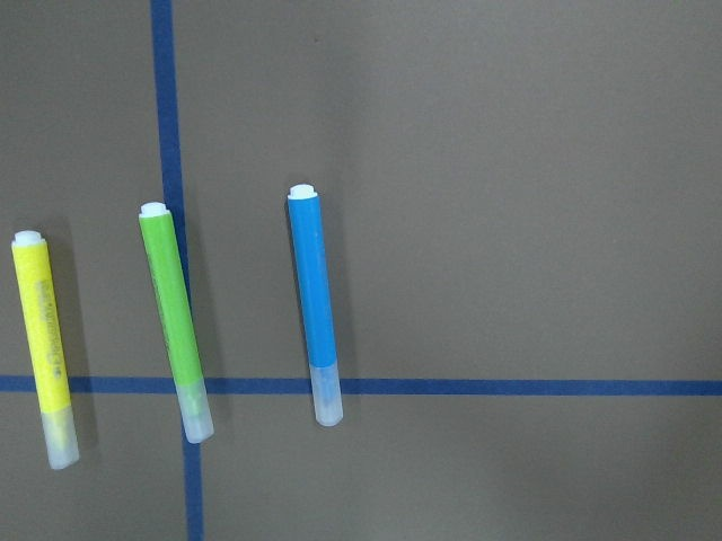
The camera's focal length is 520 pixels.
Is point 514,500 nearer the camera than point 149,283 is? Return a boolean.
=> false
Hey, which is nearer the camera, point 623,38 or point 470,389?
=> point 623,38
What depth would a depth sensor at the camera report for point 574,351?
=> 302mm
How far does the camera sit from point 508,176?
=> 276mm
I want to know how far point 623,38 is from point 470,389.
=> 203mm
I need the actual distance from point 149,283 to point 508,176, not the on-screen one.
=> 200mm
